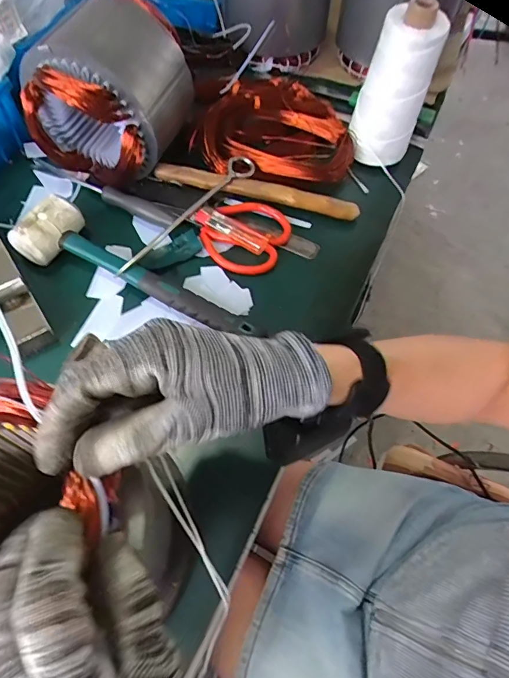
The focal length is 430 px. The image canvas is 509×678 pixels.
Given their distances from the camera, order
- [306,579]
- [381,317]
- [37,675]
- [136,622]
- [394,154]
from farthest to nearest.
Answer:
[381,317], [394,154], [306,579], [136,622], [37,675]

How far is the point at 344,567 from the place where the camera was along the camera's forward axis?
1.562 feet

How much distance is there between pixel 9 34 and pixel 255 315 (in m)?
0.444

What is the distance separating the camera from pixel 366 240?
487mm

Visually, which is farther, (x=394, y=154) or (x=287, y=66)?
(x=287, y=66)

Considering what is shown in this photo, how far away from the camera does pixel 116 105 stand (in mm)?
414

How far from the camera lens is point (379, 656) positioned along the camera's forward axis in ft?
1.320

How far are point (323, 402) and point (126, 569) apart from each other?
12.5 cm

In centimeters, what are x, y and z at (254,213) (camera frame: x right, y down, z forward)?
(0.0, -15.0, 50.4)

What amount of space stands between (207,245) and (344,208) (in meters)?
0.167

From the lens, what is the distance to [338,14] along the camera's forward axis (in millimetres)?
567

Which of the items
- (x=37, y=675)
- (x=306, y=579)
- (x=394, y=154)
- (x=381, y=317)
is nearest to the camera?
(x=37, y=675)

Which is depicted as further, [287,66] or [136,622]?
[287,66]

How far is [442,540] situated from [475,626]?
0.123m

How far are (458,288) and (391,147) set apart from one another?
30.62 inches

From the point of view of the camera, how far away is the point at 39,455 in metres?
0.192

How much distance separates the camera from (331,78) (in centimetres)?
63.8

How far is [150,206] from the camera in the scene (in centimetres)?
48.7

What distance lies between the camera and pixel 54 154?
0.486 meters

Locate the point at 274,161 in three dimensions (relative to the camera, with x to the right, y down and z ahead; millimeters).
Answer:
(25, -218, 520)

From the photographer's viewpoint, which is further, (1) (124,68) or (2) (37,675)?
(1) (124,68)

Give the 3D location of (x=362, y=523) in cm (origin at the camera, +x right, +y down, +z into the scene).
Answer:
(12.6, 21.6, 50.2)

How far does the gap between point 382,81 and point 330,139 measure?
8.3cm
